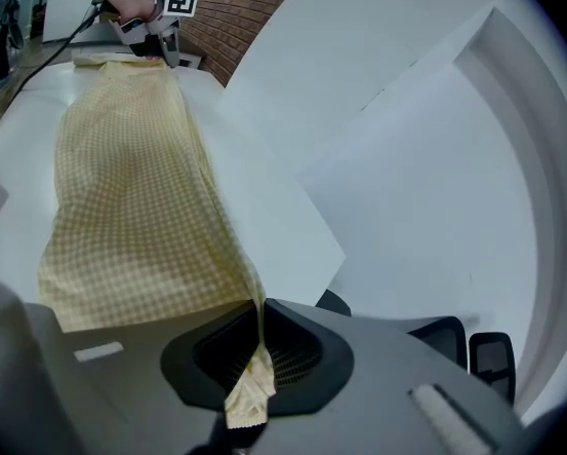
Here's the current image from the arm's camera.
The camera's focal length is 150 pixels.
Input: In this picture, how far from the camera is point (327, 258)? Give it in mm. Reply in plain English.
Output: About 315mm from the camera.
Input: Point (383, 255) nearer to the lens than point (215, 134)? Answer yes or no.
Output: No.
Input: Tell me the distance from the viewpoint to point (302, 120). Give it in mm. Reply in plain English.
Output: It's roughly 321mm from the lens.
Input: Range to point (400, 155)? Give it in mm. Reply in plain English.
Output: Approximately 339mm.
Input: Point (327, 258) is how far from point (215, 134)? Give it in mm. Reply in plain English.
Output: 347mm
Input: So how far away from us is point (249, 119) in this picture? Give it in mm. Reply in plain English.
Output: Estimated at 394mm.
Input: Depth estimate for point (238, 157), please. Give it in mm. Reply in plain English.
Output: It's 281mm away.
